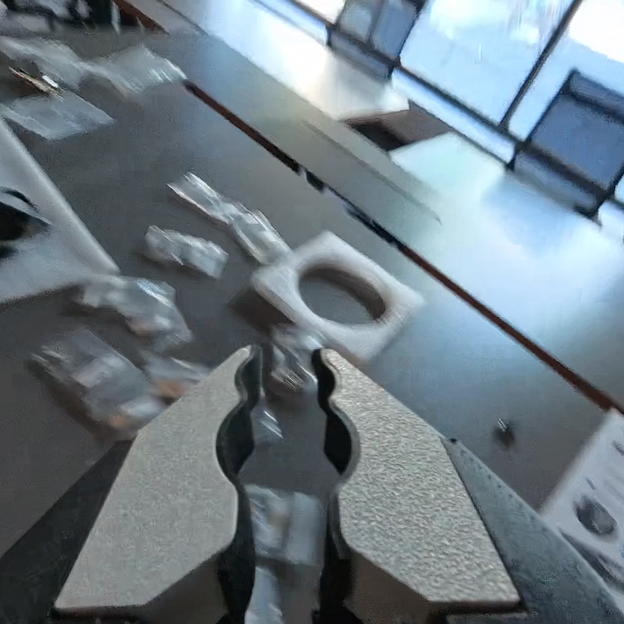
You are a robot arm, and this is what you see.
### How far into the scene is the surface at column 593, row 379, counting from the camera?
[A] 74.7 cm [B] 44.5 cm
[B]

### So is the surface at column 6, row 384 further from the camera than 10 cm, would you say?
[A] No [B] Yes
[B]

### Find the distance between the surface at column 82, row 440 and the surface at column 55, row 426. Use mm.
18 mm

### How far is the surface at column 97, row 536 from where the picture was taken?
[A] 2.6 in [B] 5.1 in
[A]

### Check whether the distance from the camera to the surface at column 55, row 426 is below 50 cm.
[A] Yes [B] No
[A]

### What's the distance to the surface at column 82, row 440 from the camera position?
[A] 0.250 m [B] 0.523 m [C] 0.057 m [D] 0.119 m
[A]

